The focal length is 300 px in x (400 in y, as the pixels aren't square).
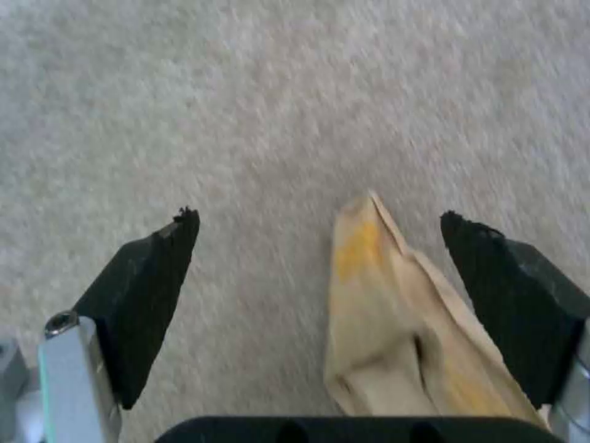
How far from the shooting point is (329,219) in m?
0.19

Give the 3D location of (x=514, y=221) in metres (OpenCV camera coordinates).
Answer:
(0.134, -0.001, 0.182)

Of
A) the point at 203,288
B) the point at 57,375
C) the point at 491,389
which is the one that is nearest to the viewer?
the point at 57,375

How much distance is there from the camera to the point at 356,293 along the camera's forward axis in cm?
14.7

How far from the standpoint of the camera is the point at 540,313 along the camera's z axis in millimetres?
78

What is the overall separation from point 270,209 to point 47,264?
149 millimetres

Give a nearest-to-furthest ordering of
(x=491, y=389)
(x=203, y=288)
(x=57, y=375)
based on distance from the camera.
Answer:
1. (x=57, y=375)
2. (x=491, y=389)
3. (x=203, y=288)

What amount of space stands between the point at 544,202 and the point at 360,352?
142 mm

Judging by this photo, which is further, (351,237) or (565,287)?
(351,237)

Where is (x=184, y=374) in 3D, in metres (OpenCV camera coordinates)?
(-0.066, 0.066, 0.175)

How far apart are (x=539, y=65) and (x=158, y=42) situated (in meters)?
0.27

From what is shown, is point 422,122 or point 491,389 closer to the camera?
point 491,389

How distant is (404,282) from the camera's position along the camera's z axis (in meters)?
0.15

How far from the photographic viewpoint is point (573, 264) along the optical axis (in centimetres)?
17.5

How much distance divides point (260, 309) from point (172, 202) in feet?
0.26

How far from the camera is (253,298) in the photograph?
0.18m

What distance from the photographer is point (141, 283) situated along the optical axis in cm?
8.4

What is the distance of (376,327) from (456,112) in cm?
13.1

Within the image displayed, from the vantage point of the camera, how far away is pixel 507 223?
18.2 centimetres

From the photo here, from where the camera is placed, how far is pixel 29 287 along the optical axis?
0.19 metres

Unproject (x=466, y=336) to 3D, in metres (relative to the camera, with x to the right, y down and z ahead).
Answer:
(0.082, 0.040, 0.143)

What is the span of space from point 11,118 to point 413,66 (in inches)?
11.52

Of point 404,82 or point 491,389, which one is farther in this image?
point 404,82
